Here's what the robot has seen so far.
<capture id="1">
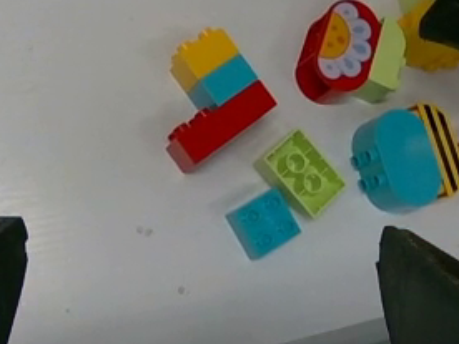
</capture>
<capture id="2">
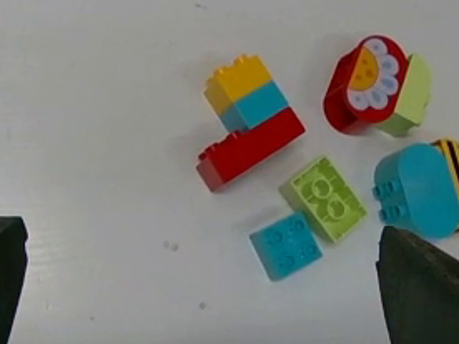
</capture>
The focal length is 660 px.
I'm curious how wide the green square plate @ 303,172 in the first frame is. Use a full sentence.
In reality, the green square plate @ 303,172 in the first frame is 0.049 meters wide.
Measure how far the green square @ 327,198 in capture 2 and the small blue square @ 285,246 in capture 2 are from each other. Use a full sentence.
From the green square @ 327,198 in capture 2 to the small blue square @ 285,246 in capture 2 it is 0.044 meters.
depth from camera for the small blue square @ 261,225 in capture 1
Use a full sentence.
The z-distance from the camera to the small blue square @ 261,225 in capture 1 is 0.386 meters.
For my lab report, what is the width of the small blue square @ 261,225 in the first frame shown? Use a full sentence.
The small blue square @ 261,225 in the first frame shown measures 0.036 meters across.
